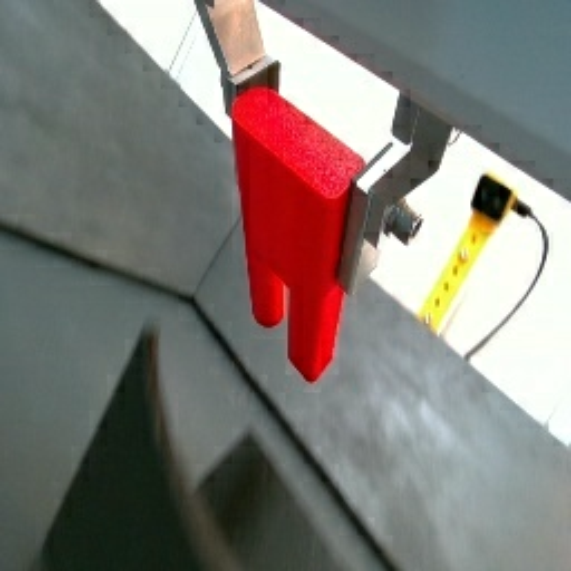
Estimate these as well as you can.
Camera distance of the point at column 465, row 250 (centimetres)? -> 46.2 centimeters
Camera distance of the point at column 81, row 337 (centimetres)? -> 23.6 centimeters
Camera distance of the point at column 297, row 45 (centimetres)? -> 70.7 centimeters
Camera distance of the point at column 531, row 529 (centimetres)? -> 28.8 centimeters
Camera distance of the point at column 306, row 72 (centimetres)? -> 68.9 centimeters
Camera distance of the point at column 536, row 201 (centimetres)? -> 45.8 centimeters
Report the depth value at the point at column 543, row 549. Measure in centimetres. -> 28.0 centimeters
